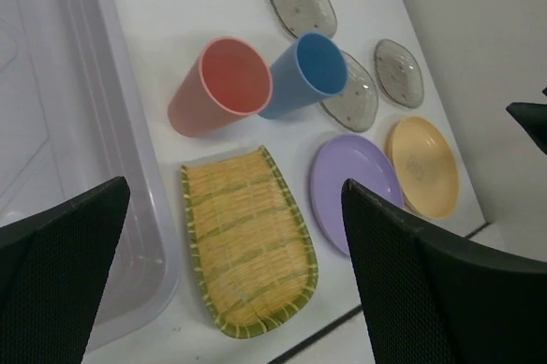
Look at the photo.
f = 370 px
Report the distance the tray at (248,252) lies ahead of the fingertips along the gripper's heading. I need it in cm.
10.6 cm

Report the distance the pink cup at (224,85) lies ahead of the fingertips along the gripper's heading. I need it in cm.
26.2 cm

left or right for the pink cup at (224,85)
left

